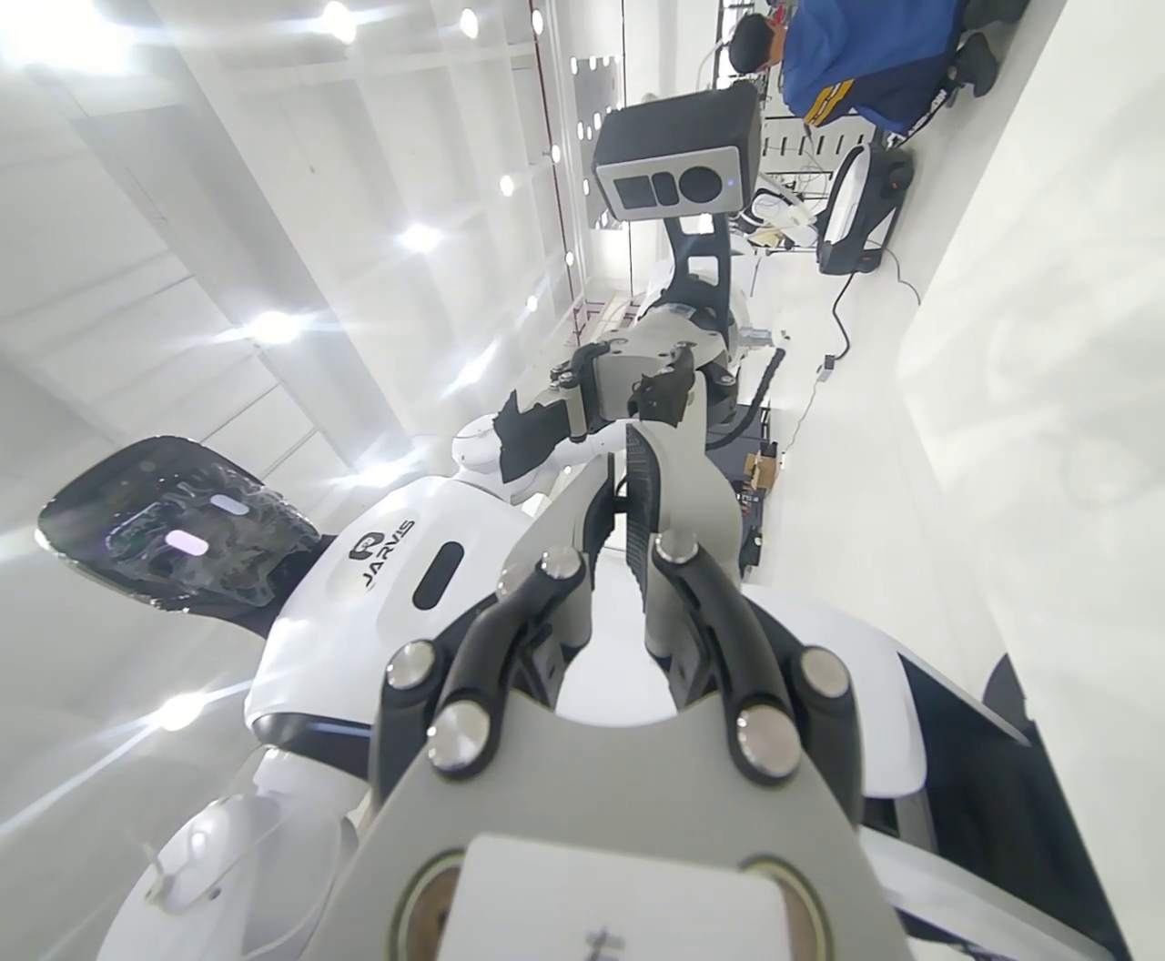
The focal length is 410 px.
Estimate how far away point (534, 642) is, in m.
0.077
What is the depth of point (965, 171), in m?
1.723
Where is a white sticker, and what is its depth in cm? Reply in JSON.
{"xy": [528, 899], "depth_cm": 4.5}
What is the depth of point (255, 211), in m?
3.305
